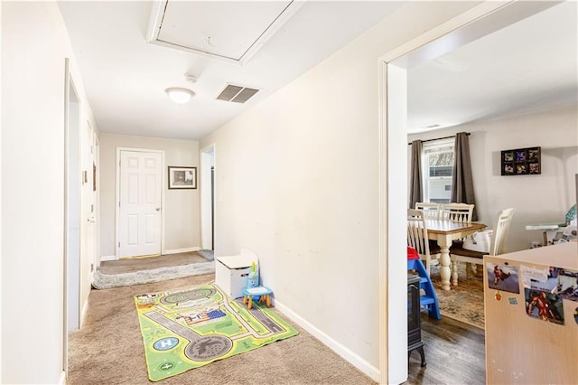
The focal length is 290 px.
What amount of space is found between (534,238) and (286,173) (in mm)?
3714

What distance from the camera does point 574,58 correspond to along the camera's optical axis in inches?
96.6

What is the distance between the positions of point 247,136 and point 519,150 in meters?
3.84

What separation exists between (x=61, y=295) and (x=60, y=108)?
110 cm

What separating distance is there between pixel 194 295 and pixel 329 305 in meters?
1.77

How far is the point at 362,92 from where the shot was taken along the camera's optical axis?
6.41 feet

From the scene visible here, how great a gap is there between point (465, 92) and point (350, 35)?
6.91 feet

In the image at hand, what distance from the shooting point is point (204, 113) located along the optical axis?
12.7ft

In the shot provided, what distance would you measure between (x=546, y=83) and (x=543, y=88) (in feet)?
0.51

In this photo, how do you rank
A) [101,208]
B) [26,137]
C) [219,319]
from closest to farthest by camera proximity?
[26,137] < [219,319] < [101,208]

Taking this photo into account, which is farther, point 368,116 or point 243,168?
point 243,168

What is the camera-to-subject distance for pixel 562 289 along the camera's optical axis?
3.74 feet

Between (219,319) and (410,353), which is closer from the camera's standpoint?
(410,353)

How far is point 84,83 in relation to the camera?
2.76m

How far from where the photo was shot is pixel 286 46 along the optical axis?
6.86ft

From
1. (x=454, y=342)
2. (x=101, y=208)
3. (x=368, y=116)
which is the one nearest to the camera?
(x=368, y=116)

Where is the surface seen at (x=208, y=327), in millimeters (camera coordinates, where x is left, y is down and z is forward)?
(705, 1178, 2547)

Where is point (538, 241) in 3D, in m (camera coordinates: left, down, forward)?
(-3.42, 0.67, 3.99)

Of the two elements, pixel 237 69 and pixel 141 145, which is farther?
pixel 141 145

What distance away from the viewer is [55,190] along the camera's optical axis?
157 centimetres

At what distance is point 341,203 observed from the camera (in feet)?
7.04

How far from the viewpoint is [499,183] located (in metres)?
4.43

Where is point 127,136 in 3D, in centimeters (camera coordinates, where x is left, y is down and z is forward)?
(293, -101, 532)
